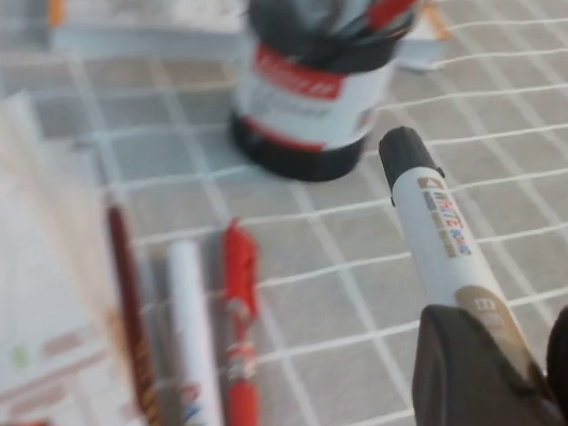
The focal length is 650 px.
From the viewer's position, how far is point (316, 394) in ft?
0.913

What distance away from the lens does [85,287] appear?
0.263m

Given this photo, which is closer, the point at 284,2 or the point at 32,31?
the point at 284,2

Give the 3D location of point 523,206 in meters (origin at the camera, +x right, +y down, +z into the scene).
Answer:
(0.140, -0.004, 0.386)

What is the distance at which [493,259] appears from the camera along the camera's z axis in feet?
1.157

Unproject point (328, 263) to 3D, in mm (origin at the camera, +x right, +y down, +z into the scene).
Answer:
(23, 26, 328)

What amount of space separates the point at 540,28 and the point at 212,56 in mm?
277

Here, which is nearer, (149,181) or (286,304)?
(286,304)

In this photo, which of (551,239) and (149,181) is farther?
(551,239)

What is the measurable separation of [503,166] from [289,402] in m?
0.218

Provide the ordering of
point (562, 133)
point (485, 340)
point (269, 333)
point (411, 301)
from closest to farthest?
point (485, 340)
point (269, 333)
point (411, 301)
point (562, 133)

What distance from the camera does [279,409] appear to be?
0.270 meters

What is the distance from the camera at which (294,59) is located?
1.015 ft

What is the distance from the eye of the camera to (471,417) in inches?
2.85

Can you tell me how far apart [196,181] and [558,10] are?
380 millimetres

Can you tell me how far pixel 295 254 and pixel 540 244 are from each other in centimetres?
14.1

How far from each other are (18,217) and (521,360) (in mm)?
219

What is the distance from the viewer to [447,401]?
7.8cm

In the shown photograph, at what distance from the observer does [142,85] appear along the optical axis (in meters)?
0.396

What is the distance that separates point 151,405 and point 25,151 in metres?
0.136

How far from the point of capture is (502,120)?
44.0cm

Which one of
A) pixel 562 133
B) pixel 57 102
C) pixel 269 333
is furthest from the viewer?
pixel 562 133

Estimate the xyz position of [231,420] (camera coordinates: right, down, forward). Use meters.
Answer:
(-0.021, 0.082, 0.256)
